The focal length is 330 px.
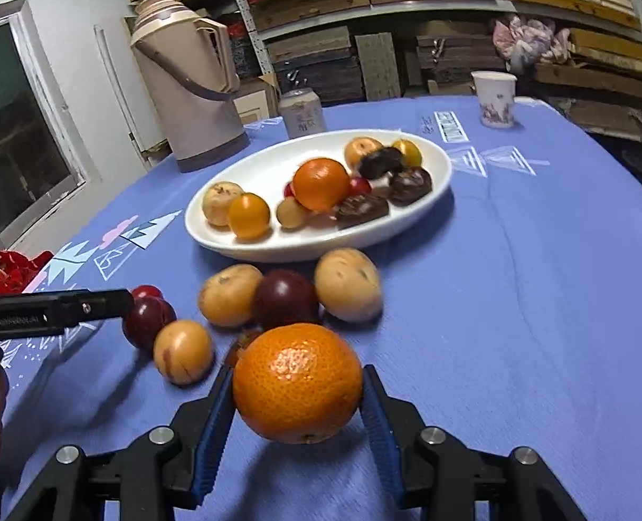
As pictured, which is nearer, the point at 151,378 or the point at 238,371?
the point at 238,371

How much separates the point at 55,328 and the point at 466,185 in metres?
0.34

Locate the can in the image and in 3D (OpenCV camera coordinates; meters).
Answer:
(303, 115), at (-0.024, -0.226, 0.467)

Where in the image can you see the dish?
[438,179]

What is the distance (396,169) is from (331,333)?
196mm

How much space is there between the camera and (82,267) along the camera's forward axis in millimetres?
377

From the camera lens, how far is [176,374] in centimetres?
16.6

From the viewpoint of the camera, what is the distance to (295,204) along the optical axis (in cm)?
26.5

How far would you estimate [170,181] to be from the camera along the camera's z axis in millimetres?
570

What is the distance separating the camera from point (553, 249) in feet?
0.64

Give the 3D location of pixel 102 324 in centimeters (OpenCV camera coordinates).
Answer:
(-20.4, 5.5, 24.9)

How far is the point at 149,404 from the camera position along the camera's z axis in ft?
0.55

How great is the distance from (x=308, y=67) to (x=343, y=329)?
4.825ft

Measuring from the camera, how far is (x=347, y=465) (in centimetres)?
12.1

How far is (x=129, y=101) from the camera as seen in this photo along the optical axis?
52.23 inches

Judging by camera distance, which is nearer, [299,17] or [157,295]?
[157,295]

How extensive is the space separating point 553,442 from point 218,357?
194 millimetres

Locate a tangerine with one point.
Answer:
(298, 384)

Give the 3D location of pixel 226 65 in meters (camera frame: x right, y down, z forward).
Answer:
(-0.164, -0.367, 0.506)

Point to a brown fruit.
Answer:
(245,343)
